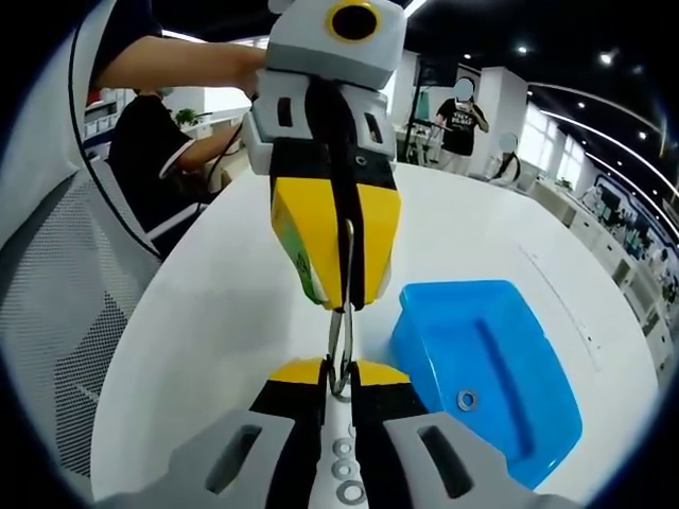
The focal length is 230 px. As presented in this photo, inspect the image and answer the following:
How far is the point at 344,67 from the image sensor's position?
9.3 cm

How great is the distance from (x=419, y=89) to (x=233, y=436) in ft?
6.697

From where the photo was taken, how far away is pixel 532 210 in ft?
1.899

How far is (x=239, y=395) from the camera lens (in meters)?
0.123

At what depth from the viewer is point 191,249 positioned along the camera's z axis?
0.769 ft

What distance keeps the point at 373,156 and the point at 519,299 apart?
0.175 m

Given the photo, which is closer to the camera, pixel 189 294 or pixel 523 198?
pixel 189 294

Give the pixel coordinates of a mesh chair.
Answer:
(64,351)

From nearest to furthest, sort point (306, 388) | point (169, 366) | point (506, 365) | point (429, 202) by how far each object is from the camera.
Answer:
point (306, 388) < point (169, 366) < point (506, 365) < point (429, 202)

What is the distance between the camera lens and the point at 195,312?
0.169 meters

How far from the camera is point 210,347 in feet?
0.479

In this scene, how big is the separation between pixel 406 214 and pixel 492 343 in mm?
252

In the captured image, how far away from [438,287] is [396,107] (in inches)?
165.06

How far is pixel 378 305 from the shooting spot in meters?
0.204

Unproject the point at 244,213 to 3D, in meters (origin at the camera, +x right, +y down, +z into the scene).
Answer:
(-0.148, -0.069, 0.312)

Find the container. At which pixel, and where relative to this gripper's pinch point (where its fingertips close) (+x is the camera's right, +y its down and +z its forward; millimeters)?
[509,351], offset (148, 22, 23)

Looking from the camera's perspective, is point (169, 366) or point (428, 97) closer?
point (169, 366)

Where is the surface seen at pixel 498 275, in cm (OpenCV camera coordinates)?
(22.0, 2.2, 26.1)

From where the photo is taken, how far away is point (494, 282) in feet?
0.538
